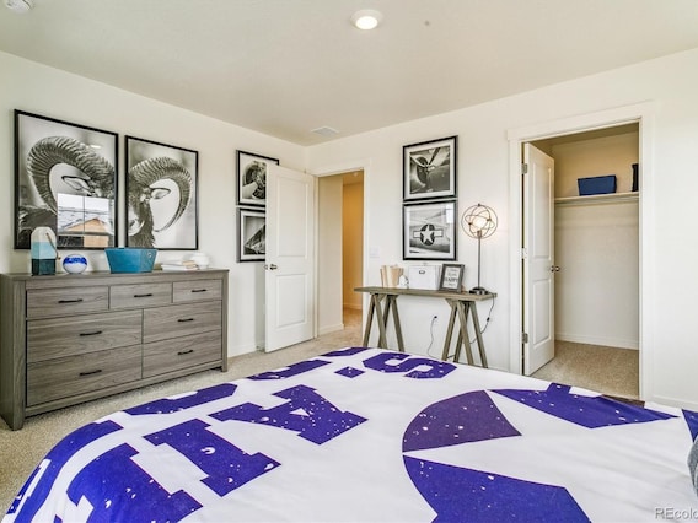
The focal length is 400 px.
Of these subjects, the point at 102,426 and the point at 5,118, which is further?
the point at 5,118

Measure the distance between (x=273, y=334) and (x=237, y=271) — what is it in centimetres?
78

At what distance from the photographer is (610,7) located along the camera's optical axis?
7.37 feet

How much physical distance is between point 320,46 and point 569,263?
4064 millimetres

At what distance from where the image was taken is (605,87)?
10.1 ft

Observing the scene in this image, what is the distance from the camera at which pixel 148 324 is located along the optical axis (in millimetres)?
3037

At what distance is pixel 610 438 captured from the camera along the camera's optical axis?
3.54ft

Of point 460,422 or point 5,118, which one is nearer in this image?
point 460,422

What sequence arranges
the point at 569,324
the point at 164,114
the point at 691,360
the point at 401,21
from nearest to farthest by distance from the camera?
1. the point at 401,21
2. the point at 691,360
3. the point at 164,114
4. the point at 569,324

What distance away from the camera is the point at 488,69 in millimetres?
2986

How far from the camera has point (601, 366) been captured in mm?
3839

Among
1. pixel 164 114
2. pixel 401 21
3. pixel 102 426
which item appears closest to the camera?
pixel 102 426

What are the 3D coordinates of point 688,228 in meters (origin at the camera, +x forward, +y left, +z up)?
(2.77, -2.33, 0.22)

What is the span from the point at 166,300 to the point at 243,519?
274 centimetres

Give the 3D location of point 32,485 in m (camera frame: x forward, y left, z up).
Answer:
(1.03, 0.84, -0.59)

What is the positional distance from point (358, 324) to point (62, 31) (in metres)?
4.63

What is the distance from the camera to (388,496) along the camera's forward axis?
2.69 ft

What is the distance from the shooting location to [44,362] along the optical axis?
251 centimetres

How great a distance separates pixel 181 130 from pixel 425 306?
2.93 m

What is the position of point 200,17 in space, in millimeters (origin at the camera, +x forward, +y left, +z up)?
(2294, 863, 1421)

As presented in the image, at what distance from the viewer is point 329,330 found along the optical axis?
539 centimetres

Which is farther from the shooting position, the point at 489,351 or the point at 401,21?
the point at 489,351

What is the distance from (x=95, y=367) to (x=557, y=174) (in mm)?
5282
